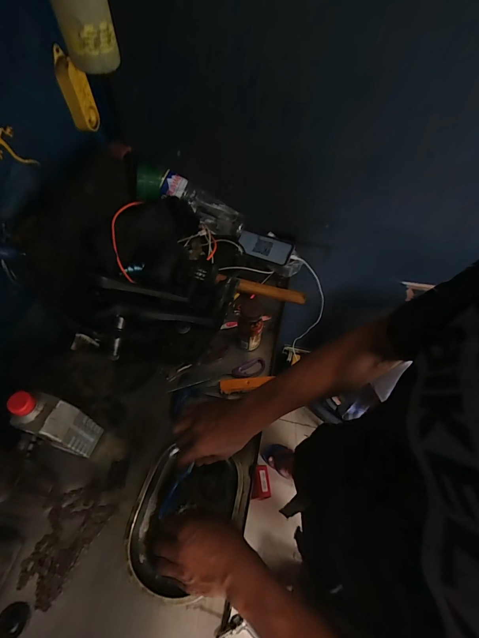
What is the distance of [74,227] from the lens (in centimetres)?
54.7

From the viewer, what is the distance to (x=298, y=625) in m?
0.325

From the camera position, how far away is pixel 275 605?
1.115 ft

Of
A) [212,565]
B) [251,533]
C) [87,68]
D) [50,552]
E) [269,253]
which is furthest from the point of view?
[251,533]

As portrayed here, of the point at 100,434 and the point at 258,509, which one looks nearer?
the point at 100,434

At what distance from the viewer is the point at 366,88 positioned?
0.457m

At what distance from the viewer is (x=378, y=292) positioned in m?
0.979

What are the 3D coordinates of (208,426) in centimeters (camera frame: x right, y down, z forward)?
(-4.8, 16.4, 47.0)

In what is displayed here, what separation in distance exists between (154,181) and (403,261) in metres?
0.697

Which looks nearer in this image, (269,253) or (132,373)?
(132,373)

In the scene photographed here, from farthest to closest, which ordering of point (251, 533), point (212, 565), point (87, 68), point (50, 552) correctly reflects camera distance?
point (251, 533) → point (50, 552) → point (212, 565) → point (87, 68)

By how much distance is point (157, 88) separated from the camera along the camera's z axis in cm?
57.1

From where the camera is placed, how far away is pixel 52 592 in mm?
443

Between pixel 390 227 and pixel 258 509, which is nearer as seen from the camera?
pixel 390 227

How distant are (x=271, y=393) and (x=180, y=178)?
1.715 ft

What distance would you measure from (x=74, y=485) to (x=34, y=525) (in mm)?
71

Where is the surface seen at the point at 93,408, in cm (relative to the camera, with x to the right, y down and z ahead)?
(-27.5, 17.0, 58.7)

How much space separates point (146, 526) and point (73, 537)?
0.367ft

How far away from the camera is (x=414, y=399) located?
0.293m

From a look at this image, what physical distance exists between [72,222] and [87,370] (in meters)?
0.274

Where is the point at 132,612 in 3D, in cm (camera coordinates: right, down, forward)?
(-15.0, 41.1, 43.5)

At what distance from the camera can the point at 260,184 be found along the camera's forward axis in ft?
2.359

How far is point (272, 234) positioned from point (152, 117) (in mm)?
368
